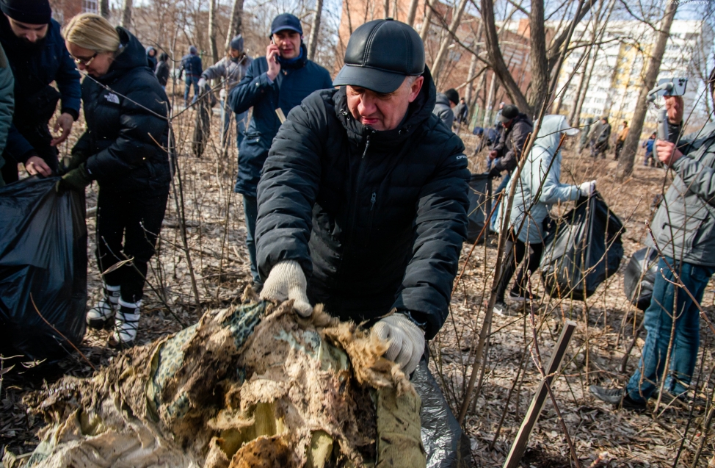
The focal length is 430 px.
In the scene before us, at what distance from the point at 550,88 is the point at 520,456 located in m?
1.26

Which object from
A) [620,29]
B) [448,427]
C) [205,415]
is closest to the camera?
[205,415]

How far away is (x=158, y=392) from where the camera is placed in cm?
107

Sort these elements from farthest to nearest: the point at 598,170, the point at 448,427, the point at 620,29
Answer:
the point at 620,29
the point at 598,170
the point at 448,427

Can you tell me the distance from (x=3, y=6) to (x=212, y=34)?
652 centimetres

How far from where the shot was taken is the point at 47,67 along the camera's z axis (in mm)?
3031

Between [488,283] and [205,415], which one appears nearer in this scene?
[205,415]

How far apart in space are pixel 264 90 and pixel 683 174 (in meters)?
2.83

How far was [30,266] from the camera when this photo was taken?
222cm

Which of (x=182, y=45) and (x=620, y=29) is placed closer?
(x=620, y=29)

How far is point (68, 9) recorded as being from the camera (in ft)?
44.5

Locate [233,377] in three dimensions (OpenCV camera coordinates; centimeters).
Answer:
(-31, 36, 110)

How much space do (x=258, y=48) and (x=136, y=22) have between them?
18.9ft

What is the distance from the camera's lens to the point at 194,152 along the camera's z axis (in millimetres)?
7059

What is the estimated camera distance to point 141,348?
3.83 ft

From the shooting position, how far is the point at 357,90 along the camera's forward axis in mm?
1558

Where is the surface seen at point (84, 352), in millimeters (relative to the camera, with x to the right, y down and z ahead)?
(-1680, 728, 2680)

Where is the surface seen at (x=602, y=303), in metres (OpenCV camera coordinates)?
(2.65, 0.76, 4.71)

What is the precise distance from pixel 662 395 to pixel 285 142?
118 inches

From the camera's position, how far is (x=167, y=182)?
9.15ft

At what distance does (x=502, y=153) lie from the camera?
5.70 meters

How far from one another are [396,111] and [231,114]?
2530mm

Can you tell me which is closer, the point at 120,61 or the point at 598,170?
the point at 120,61
